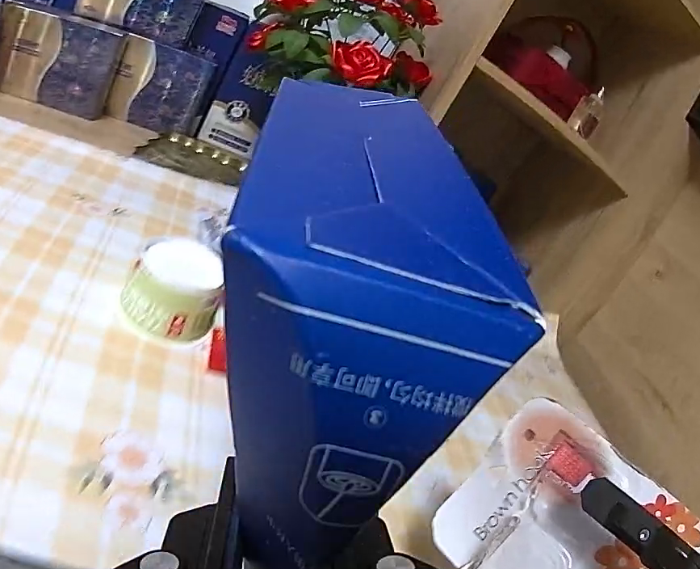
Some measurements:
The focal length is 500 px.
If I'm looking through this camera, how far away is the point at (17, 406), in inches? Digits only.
9.4
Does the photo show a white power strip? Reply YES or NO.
NO.
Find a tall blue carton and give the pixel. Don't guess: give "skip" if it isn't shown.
(359, 307)
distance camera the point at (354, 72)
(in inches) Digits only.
23.5
